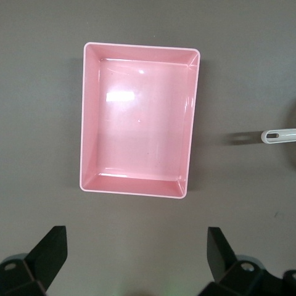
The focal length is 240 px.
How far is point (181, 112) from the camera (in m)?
0.605
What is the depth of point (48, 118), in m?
0.611
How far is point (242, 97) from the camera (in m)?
0.601
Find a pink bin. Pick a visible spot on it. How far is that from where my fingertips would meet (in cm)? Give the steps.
Where the fingertips would meet: at (137, 241), depth ≈ 16.4 cm
Pink bin: at (138, 120), depth ≈ 60.9 cm
Forward = object depth - fingertip depth = 60.9 - 16.4 = 44.5 cm
Right of the fingertips ≈ -2.5 cm
Down from the fingertips ≈ -13.9 cm
Distance = sqrt(forward^2 + right^2 + down^2) = sqrt(44.5^2 + (-2.5)^2 + (-13.9)^2) = 46.7 cm
